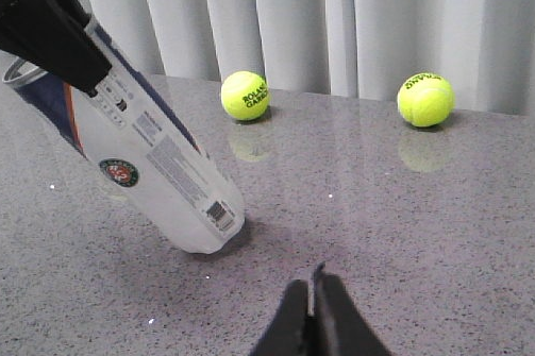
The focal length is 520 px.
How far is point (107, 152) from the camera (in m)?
0.379
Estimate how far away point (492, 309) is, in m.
0.387
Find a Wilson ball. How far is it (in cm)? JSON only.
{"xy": [246, 96], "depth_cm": 70.8}
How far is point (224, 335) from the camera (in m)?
0.390
